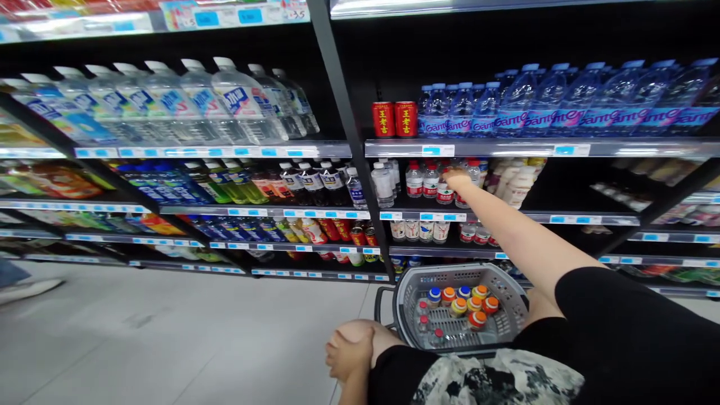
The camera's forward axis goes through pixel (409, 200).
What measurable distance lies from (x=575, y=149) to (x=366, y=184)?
21.36 inches

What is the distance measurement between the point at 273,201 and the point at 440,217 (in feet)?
2.210

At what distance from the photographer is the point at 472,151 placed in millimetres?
550

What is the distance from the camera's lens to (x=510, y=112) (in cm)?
44.0

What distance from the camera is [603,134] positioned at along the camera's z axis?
1.602 ft

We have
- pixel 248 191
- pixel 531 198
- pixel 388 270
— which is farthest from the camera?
pixel 531 198

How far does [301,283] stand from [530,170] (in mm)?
1489

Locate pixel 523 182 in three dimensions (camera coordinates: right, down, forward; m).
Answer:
(0.345, -0.073, 0.543)

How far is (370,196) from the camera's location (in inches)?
21.91

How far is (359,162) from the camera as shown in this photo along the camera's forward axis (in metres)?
0.476

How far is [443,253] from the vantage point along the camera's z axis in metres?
0.931

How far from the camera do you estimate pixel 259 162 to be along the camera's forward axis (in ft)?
2.171

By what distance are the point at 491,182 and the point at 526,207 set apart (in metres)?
0.767

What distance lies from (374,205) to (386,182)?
10.4cm

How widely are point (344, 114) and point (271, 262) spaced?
1437 mm

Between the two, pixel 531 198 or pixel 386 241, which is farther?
pixel 531 198

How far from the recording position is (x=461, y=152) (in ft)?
1.828

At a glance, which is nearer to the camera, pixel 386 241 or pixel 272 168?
pixel 272 168

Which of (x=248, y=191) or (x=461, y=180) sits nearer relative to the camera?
(x=461, y=180)

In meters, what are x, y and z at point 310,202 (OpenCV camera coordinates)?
(-0.368, 0.010, 0.663)

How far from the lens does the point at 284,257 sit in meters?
1.267

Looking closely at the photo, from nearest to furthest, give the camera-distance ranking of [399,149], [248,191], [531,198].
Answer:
[399,149]
[248,191]
[531,198]

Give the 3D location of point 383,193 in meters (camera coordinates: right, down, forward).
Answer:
(-0.088, -0.030, 0.590)
